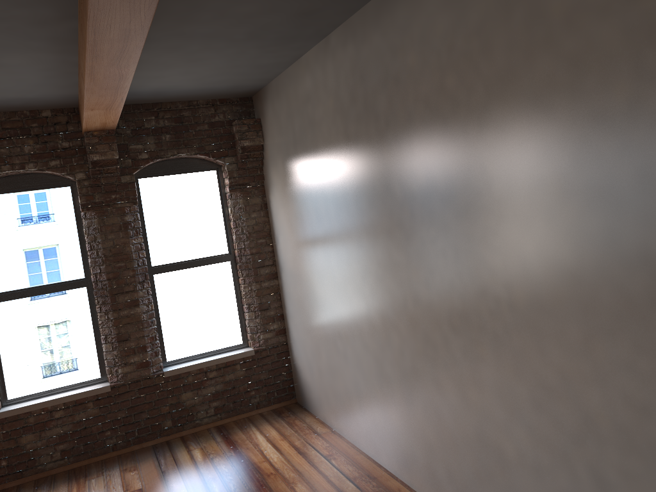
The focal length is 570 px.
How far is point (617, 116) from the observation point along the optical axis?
2.17 meters

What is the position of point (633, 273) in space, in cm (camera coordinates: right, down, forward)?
(119, 21, 220)

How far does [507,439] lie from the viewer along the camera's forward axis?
3051 mm

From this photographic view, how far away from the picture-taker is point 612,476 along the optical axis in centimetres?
244

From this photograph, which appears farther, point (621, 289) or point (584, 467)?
point (584, 467)

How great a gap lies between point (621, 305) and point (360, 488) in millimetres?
2720

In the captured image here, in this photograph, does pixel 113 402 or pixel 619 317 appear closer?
pixel 619 317

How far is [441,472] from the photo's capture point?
3.71m

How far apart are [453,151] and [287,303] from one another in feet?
11.2

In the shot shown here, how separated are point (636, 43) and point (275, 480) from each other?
3.99 meters

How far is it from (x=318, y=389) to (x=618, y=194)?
158 inches

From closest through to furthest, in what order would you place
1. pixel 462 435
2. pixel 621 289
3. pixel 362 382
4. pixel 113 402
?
pixel 621 289, pixel 462 435, pixel 362 382, pixel 113 402

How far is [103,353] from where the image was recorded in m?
5.65

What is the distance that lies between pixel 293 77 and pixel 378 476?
338 centimetres

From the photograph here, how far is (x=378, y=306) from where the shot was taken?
4177 mm

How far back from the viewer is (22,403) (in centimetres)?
531

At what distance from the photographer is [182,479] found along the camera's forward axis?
4.80m

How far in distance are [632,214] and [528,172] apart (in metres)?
0.55

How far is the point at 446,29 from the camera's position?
119 inches

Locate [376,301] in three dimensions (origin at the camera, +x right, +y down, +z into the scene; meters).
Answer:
(0.36, 0.60, 4.20)

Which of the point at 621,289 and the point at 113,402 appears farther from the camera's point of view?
the point at 113,402

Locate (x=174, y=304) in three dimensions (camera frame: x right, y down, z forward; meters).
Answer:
(-1.61, 0.89, 5.97)

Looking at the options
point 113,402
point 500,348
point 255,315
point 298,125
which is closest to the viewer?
point 500,348
